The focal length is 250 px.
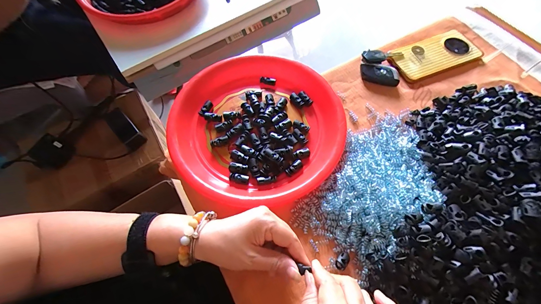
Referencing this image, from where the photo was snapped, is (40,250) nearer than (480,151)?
Yes

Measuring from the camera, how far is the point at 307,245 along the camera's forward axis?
0.320m

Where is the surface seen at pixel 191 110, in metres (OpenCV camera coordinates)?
(-0.122, -0.064, 0.386)

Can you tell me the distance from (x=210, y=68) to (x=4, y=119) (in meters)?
0.758

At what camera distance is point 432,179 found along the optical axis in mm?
328

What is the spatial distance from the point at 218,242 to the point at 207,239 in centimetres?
1.4

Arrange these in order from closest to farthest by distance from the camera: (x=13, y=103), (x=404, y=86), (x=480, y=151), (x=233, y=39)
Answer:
(x=480, y=151), (x=404, y=86), (x=233, y=39), (x=13, y=103)

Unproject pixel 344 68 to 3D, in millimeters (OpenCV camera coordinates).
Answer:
(132, -149, 444)

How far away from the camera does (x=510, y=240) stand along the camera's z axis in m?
0.274

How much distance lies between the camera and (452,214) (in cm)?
29.0

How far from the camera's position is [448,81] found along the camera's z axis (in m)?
0.434

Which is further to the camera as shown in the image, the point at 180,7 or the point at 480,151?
the point at 180,7

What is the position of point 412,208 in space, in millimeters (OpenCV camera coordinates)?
(169, 67, 296)

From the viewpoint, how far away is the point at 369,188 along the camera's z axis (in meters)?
0.317

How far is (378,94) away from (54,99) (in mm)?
847

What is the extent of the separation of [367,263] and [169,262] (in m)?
0.233

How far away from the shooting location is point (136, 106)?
752mm

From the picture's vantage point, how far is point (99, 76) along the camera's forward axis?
2.586ft

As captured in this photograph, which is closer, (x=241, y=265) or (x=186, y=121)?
(x=241, y=265)

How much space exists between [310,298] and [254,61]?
1.155 feet

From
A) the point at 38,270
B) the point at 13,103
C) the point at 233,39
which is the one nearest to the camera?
the point at 38,270

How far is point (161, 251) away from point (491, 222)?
0.372 m

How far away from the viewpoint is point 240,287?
30.3 centimetres
